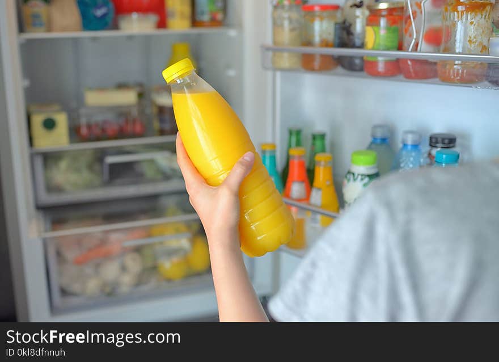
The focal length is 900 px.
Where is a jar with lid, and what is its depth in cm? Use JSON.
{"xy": [319, 35], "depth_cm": 156.1}
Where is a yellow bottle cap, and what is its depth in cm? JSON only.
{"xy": [177, 70], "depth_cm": 117.9}
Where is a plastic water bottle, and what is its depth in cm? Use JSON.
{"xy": [382, 147], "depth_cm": 154.9}
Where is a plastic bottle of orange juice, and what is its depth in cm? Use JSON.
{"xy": [220, 156], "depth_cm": 117.2}
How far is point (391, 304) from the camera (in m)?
0.845
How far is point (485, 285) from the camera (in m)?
0.829
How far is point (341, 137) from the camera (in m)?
1.693
